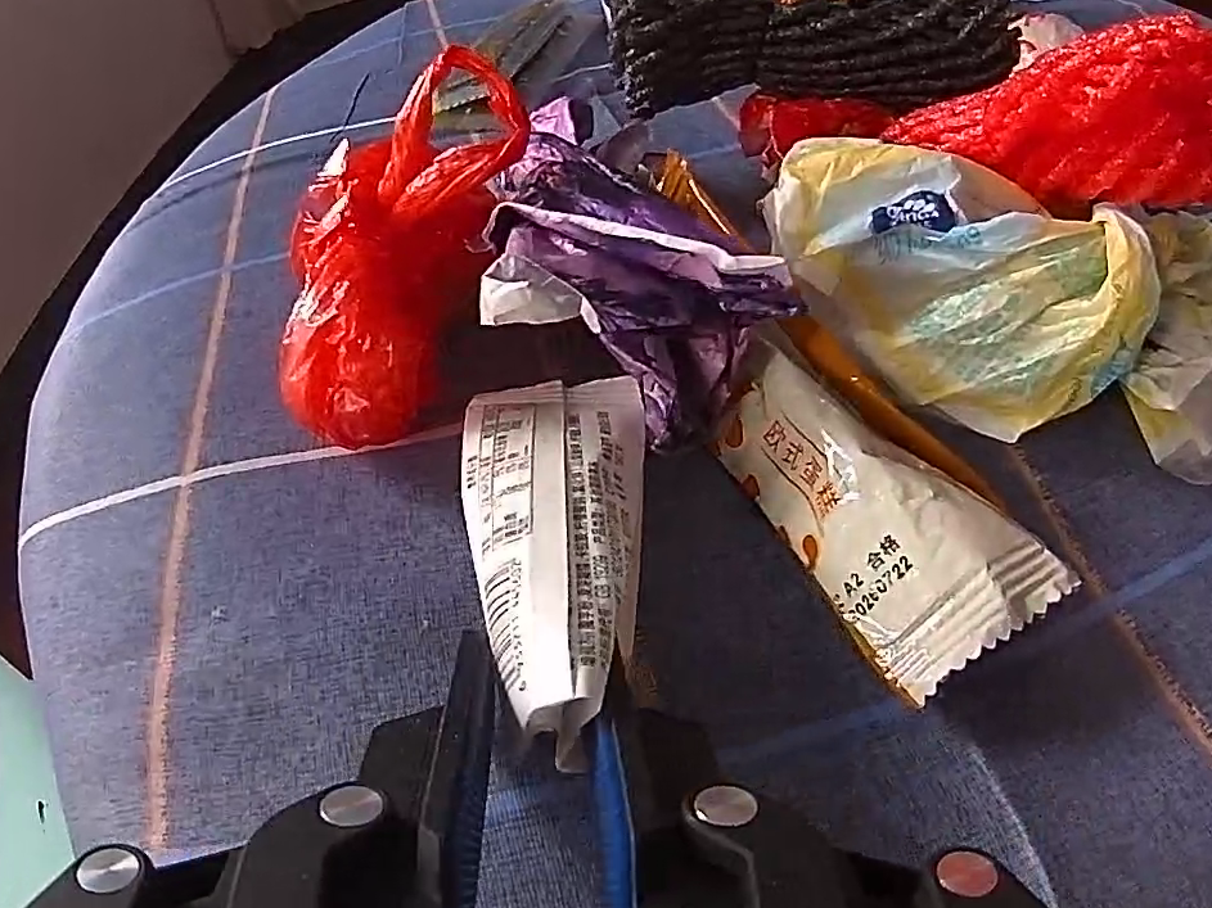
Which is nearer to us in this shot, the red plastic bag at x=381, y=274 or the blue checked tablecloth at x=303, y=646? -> the blue checked tablecloth
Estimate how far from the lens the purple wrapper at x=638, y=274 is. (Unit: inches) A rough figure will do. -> 5 inches
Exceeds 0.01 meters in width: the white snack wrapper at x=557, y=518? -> yep
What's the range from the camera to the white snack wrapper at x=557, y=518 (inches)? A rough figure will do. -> 5 inches
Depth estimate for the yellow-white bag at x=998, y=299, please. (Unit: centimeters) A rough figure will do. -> 13 centimeters
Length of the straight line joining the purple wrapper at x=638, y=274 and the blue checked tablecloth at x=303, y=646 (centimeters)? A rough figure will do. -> 9 centimeters
